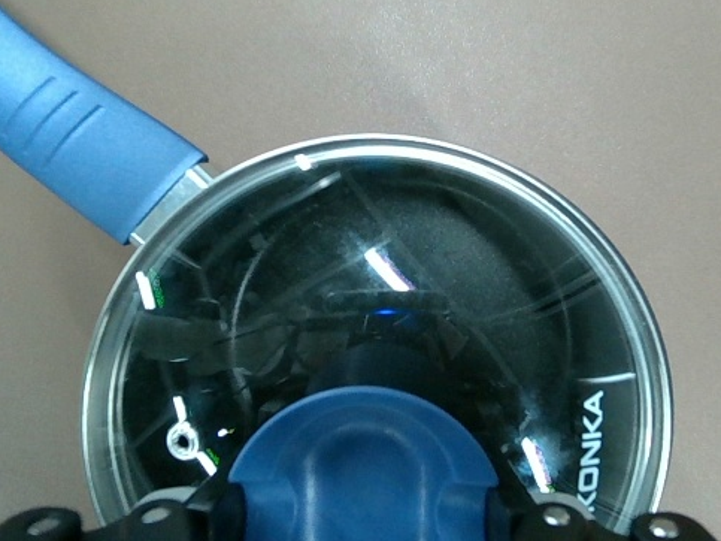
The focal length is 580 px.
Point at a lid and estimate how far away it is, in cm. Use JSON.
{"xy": [412, 266], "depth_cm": 18.4}
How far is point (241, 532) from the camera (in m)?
0.122
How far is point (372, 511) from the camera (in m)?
0.127
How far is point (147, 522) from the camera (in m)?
0.107
